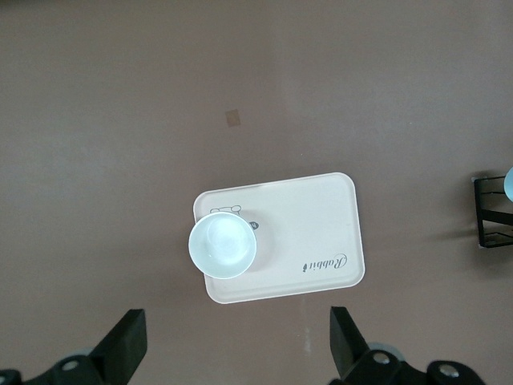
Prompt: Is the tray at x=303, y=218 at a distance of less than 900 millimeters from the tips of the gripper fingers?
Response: Yes

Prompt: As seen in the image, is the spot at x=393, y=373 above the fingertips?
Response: No.

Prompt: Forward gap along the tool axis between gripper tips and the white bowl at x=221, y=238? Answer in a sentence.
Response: Measured along the approach axis, the fingertips are short of the white bowl at x=221, y=238 by 413 millimeters.

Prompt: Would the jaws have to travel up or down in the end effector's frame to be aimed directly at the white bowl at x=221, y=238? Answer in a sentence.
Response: In the tool frame, pointing straight at the white bowl at x=221, y=238 requires the gripper to move down.

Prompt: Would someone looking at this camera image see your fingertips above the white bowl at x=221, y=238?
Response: No.

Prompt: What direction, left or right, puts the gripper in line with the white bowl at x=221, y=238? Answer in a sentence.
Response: With respect to the fingers, the white bowl at x=221, y=238 is located on the left.

